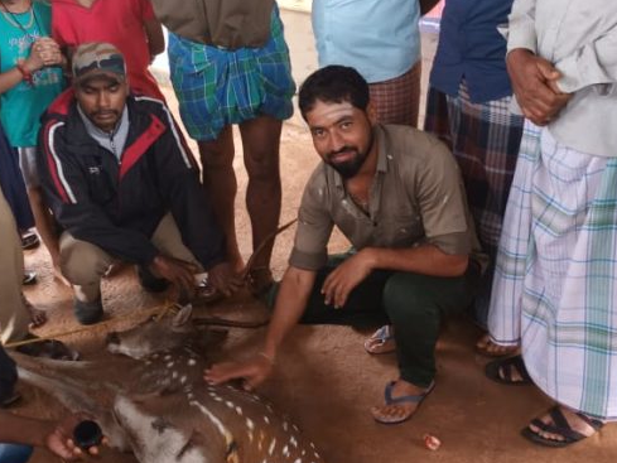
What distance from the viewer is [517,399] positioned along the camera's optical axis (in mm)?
3262

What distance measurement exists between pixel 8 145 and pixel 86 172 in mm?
917

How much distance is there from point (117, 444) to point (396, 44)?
7.23 feet

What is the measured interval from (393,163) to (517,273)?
71 centimetres

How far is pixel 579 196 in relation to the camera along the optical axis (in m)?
2.66

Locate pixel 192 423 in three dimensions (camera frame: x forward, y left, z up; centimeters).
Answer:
(247, 40, -67)

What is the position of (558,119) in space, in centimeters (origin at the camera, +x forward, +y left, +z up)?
(268, -91, 41)

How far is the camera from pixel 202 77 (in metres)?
3.70

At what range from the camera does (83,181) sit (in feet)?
11.6

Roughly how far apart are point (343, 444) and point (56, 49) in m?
2.48

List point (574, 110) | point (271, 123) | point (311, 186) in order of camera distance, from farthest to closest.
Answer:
point (271, 123), point (311, 186), point (574, 110)

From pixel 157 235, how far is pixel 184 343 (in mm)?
780

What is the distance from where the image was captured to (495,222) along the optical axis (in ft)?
11.1

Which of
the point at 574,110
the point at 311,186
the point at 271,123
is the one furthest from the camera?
the point at 271,123

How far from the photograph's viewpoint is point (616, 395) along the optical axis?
2.85 m

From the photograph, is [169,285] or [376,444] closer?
[376,444]

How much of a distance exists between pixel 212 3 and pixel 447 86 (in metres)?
1.21

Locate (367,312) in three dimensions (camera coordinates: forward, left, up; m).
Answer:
(3.41, -0.28, -0.38)

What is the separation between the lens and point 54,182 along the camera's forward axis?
3513 millimetres

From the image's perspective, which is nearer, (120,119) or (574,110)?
(574,110)

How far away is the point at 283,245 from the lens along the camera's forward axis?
459 cm

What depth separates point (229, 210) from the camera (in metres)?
4.20

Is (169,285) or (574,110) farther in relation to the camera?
(169,285)
